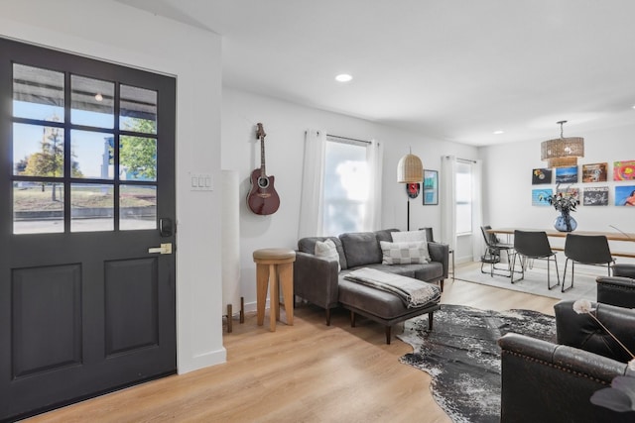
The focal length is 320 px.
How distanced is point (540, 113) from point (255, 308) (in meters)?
4.68

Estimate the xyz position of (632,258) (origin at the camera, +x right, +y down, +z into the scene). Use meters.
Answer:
(4.52, 0.67, 4.53)

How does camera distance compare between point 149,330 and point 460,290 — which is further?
point 460,290

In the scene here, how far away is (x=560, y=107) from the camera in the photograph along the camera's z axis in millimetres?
4164

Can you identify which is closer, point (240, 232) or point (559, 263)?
point (240, 232)

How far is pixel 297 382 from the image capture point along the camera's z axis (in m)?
2.18

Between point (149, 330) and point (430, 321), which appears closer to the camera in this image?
point (149, 330)

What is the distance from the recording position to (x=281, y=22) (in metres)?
2.28

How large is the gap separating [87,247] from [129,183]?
1.53 ft

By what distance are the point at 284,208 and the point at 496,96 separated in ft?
9.55

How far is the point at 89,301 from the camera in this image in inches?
77.2

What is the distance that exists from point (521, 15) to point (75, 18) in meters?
2.89

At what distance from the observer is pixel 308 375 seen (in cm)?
227

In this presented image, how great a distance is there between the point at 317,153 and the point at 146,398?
10.2ft

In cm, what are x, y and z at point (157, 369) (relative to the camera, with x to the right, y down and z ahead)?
(-111, 110, 219)

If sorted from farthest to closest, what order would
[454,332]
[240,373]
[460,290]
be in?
[460,290] > [454,332] > [240,373]

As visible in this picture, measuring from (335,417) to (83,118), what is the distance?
2363 mm

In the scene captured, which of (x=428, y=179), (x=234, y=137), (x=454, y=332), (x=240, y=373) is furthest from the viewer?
(x=428, y=179)

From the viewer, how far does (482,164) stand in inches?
275

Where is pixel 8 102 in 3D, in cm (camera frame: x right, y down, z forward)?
(-170, -60, 174)

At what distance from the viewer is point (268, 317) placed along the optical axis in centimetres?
346

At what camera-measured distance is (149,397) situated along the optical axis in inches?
78.5

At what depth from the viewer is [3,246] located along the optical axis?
173 centimetres
